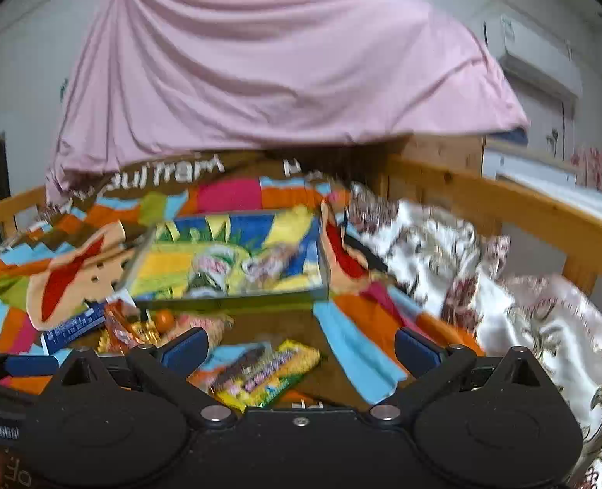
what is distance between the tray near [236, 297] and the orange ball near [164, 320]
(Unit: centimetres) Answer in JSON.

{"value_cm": 10.6}

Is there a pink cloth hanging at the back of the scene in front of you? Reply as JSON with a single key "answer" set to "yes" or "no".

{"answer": "yes"}

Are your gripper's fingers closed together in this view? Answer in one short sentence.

No, the gripper's fingers are apart.

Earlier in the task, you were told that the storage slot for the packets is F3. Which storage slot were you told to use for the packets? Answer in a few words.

Slot F3

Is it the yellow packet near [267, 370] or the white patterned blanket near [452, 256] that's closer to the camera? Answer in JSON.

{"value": "yellow packet"}

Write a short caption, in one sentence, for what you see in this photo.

A robot gripper faces a tray and colorful packets on a brightly patterned bedspread.

